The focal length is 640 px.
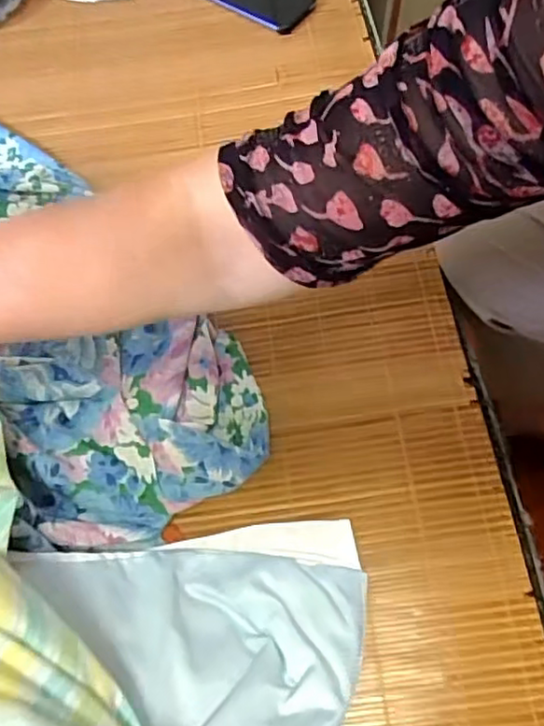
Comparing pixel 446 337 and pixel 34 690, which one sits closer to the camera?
pixel 34 690

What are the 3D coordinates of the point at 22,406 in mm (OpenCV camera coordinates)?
(-208, 34, 536)

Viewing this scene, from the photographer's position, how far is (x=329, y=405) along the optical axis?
56.7cm

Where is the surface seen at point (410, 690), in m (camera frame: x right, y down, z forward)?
(0.097, 0.227, 0.487)

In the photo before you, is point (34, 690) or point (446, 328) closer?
point (34, 690)

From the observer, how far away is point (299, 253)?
10.89 inches

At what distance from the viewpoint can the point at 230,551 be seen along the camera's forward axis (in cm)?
52.0

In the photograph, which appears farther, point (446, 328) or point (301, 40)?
point (301, 40)

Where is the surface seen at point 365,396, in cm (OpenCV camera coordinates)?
(8.1, 2.7, 56.6)

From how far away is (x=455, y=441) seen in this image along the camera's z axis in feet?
1.793

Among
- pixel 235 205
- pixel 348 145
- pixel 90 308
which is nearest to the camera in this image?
pixel 348 145

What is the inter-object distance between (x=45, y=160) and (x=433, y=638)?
59.0 centimetres

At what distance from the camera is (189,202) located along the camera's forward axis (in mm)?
285

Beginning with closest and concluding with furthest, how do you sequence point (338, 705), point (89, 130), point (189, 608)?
point (338, 705), point (189, 608), point (89, 130)

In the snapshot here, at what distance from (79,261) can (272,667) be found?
320 millimetres

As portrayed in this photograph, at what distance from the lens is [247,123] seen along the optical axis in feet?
2.311

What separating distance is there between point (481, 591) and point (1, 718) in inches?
13.42

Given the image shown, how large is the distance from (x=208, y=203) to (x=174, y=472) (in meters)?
0.286

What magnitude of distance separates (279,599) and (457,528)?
15.0 centimetres

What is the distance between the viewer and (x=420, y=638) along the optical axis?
497mm

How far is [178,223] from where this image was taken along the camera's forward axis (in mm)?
290

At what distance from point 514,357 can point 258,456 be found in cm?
35.9

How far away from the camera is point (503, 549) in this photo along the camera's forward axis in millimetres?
516
